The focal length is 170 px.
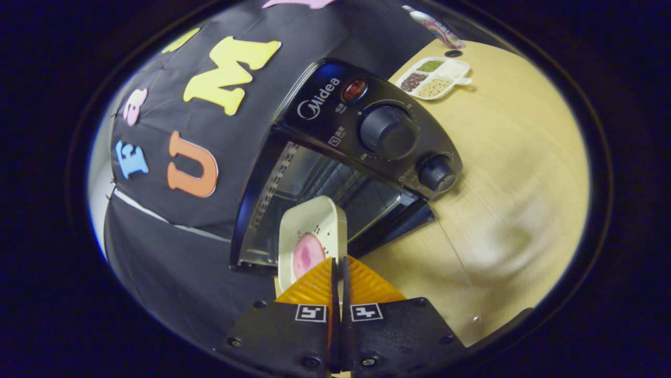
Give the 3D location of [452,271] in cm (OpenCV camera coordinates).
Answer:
(13.4, 10.4, 14.0)

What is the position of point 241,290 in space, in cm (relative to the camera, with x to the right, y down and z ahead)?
(-60.4, 70.5, 75.8)

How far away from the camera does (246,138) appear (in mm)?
494

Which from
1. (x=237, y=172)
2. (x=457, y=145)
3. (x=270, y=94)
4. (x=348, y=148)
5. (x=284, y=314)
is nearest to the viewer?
(x=284, y=314)

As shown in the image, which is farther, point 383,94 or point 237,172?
point 237,172

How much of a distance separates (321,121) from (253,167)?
0.196ft

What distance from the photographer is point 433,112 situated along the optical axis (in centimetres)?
22.0

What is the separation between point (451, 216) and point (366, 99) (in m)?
0.177

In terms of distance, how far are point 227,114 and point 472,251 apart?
2.278 ft

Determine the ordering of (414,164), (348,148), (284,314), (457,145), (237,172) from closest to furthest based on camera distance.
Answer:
(284,314) → (348,148) → (414,164) → (457,145) → (237,172)

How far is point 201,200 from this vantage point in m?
0.598

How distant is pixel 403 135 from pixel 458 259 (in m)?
0.169

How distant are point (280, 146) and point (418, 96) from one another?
0.285 meters

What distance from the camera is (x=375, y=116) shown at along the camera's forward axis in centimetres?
8.1

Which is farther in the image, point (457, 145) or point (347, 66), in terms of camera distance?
point (457, 145)

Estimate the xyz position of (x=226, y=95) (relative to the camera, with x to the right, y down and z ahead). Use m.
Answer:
(-0.359, -0.355, 0.364)

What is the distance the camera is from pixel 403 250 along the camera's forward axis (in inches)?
8.13

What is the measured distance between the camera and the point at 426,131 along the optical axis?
0.325 ft

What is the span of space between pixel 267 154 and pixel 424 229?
202 mm

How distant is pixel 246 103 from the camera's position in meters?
0.408

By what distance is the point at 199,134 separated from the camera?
42.2 centimetres

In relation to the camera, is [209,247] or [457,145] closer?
[457,145]

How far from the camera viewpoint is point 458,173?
5.67 inches
